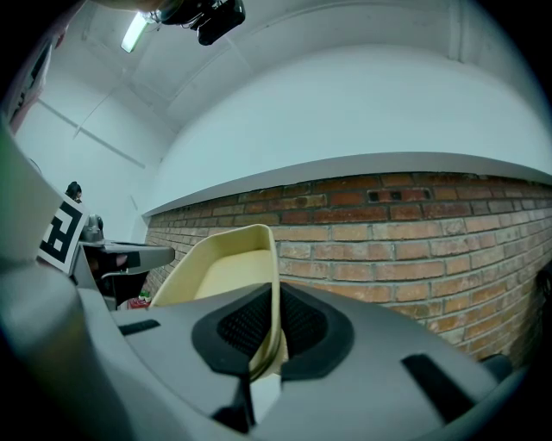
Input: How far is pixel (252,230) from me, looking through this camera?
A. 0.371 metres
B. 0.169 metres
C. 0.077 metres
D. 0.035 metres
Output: B
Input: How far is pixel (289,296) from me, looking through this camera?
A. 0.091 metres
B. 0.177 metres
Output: A
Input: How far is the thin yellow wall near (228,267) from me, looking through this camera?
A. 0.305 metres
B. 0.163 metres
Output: B
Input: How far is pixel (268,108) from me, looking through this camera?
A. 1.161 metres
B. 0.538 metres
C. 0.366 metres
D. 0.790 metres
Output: B
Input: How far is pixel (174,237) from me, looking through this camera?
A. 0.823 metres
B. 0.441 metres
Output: A
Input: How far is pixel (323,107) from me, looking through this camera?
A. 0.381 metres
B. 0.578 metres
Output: A
